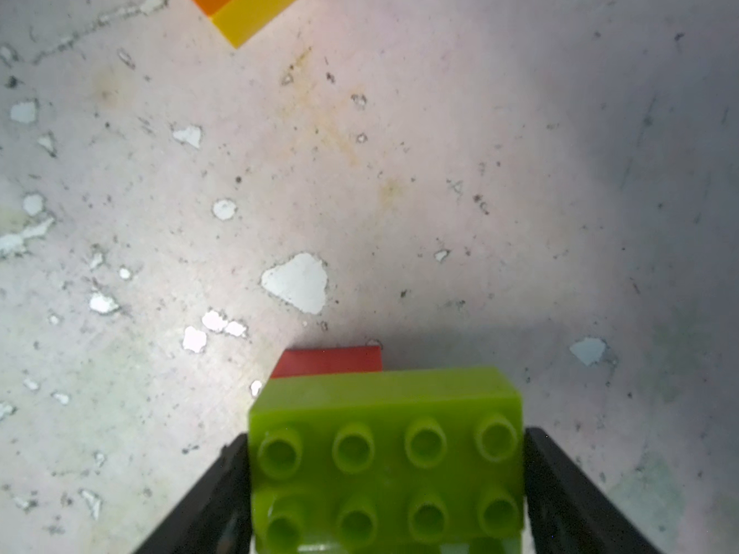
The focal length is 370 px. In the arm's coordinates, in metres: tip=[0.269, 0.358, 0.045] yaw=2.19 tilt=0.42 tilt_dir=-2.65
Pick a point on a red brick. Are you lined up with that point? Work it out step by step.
Red brick: at (332, 361)
Spot straight below the gripper: (382, 445)
Gap right in the image ≈ -0.013 m
Gap up in the image ≈ 0.012 m
Image right, in the arm's axes = (cos(yaw), sin(yaw)) = (cos(2.19), sin(2.19)) = (-0.580, 0.814)
Image up, in the arm's axes = (-sin(yaw), cos(yaw)) = (-0.814, -0.580)
Move = gap right × image right + gap up × image up = -0.013 × (-0.580, 0.814) + 0.012 × (-0.814, -0.580) = (-0.002, -0.018) m
Goal = tip + move = (0.269, 0.358) + (-0.002, -0.018) = (0.267, 0.340) m
Distance to move = √((-0.002)² + (-0.018)²) = 0.018 m
Lined up (within 0.02 m)? 0.018 < 0.02, so yes
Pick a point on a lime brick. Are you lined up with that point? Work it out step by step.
Lime brick: at (384, 458)
Spot straight below the gripper: (382, 445)
Gap right in the image ≈ 0.001 m
Gap up in the image ≈ 0.003 m
Image right, in the arm's axes = (cos(yaw), sin(yaw)) = (cos(2.19), sin(2.19)) = (-0.580, 0.814)
Image up, in the arm's axes = (-sin(yaw), cos(yaw)) = (-0.814, -0.580)
Move = gap right × image right + gap up × image up = 0.001 × (-0.580, 0.814) + 0.003 × (-0.814, -0.580) = (-0.003, -0.001) m
Goal = tip + move = (0.269, 0.358) + (-0.003, -0.001) = (0.266, 0.357) m
Distance to move = √((-0.003)² + (-0.001)²) = 0.003 m
Lined up (within 0.02 m)? 0.003 < 0.02, so yes
